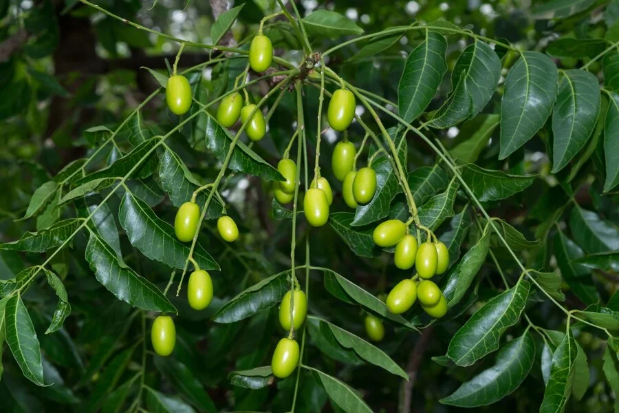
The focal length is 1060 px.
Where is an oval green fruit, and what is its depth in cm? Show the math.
Location: (285, 358)
Edges: (279, 378), (290, 339)
Size in the image = sqrt((290 - 279)^2 + (378 - 339)^2) = 41 px
Actual size ≈ 1.7 cm
Distance = focal length * actual size / size in the image = 1060 * 1.7 / 41 = 44.0 cm
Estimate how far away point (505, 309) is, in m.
0.442
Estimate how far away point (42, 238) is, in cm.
44.3
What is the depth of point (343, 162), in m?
0.487
